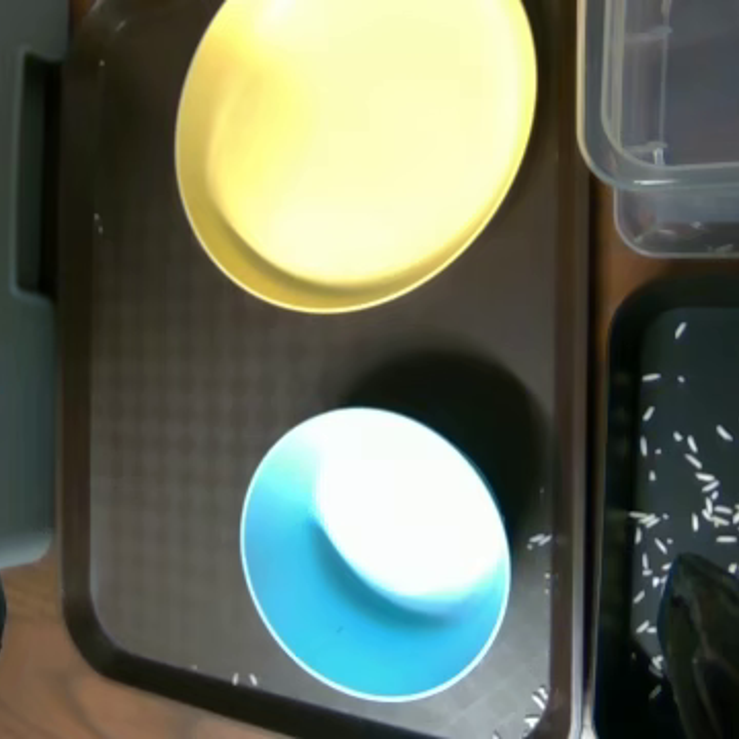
Under 10 centimetres from my fingertips to the light blue bowl seen at [391, 653]?
A: Yes B: No
B
I need the approach-axis distance from the fingertips to the yellow plate seen at [358, 109].
A: 27.7 centimetres B: 17.9 centimetres C: 42.8 centimetres
A
Move the jaws to point at the yellow plate seen at [358, 109]: how far each way?
A: 1.6 centimetres to the right, 5.0 centimetres up B: 1.6 centimetres to the right, 5.0 centimetres down
A
